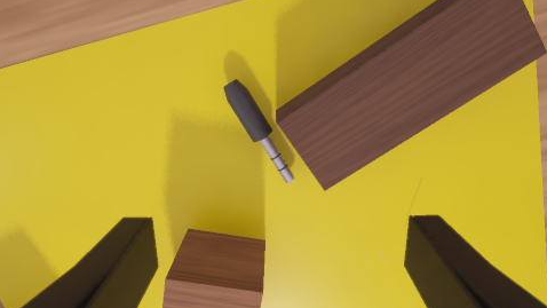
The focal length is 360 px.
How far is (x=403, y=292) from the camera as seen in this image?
0.229 m

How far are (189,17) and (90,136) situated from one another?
0.086 metres

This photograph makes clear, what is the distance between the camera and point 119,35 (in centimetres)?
18.1

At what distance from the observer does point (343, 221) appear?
0.213 meters

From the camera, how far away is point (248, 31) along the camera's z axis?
0.181 m

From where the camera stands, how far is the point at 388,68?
15.6 cm

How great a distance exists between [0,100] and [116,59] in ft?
0.224

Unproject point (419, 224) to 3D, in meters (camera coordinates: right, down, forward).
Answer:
(0.041, 0.020, 0.100)

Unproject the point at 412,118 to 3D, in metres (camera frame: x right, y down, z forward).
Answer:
(0.063, -0.016, 0.163)

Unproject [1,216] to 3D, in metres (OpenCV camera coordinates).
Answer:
(-0.161, 0.037, 0.213)

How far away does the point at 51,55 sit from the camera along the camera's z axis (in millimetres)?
185

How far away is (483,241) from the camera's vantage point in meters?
0.217

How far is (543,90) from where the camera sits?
190 mm

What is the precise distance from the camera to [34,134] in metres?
0.198

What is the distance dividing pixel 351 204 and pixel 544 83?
0.120 m
